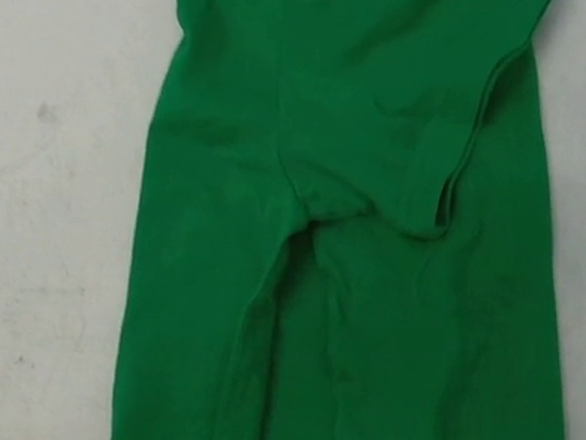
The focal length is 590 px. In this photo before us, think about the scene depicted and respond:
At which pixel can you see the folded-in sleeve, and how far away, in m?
(488, 35), 0.290 m

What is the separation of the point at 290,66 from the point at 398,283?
0.425 ft

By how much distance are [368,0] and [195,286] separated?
0.588ft

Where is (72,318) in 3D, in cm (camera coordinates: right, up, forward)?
(-12.8, -5.6, 33.9)

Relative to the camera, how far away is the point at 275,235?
31.0 centimetres

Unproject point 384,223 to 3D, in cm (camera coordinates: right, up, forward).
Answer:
(4.5, -0.2, 29.5)

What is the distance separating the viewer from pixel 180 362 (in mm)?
315

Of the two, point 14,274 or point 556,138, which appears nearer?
point 556,138

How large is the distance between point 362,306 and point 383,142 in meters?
0.08

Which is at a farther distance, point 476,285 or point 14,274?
point 14,274

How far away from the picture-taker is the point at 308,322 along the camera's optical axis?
29.9cm

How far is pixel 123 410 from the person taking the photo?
31.9 cm

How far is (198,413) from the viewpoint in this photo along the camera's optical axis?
12.10 inches

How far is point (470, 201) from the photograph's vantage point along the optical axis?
283mm

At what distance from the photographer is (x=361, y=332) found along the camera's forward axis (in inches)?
11.42

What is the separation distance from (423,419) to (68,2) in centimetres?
32.8

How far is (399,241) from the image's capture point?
0.29 metres
